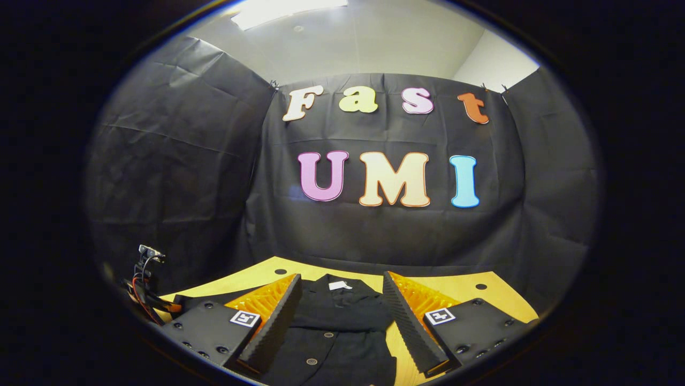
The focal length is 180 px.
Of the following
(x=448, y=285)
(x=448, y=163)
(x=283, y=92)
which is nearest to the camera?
(x=448, y=285)

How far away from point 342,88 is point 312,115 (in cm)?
30.5

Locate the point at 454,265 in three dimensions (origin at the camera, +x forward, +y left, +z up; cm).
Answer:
(77.6, -62.7, -34.3)

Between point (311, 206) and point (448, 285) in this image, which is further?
point (311, 206)

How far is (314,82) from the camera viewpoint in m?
0.951

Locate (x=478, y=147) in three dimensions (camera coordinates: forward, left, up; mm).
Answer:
(703, -780, 398)

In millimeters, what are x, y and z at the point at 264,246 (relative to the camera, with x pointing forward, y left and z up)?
(1024, 474, -261)

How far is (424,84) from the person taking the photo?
779 millimetres

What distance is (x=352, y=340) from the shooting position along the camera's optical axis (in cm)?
29.8

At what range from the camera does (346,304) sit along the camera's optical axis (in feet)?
1.538

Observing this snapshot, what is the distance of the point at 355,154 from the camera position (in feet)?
2.969

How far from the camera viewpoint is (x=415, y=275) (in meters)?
0.835

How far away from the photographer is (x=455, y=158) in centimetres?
75.2

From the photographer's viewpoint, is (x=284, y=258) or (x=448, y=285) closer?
(x=448, y=285)

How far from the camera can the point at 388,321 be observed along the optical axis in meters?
0.366

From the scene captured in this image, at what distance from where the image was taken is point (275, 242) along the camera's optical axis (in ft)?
3.373

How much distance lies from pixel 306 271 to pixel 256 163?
0.818 m

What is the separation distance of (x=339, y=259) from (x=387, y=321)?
0.589 meters

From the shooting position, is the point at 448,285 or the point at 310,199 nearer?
the point at 448,285

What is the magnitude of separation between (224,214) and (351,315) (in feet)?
2.872

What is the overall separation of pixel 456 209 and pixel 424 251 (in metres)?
0.296

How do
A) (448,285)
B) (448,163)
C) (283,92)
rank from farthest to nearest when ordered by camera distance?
(283,92), (448,163), (448,285)

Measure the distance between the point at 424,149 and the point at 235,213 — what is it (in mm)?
1142
